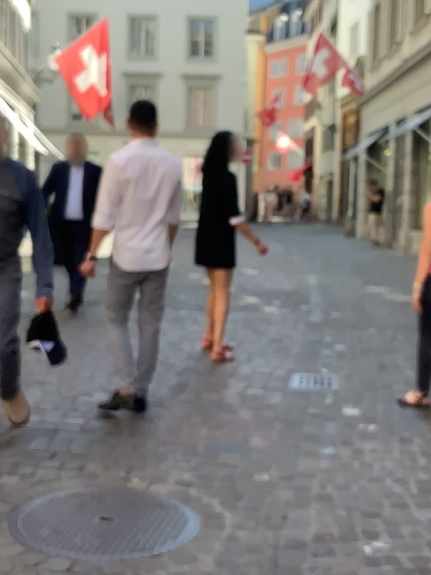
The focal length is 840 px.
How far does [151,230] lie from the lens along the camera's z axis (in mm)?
4717

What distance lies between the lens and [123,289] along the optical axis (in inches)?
189

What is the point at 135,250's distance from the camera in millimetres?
4736

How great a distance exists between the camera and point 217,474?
12.8 feet

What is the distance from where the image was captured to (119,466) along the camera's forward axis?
395cm

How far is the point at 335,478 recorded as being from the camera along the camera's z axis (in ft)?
12.6

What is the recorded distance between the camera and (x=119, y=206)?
4.74 meters

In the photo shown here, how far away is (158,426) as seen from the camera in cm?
460

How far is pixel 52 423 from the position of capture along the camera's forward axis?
14.9ft
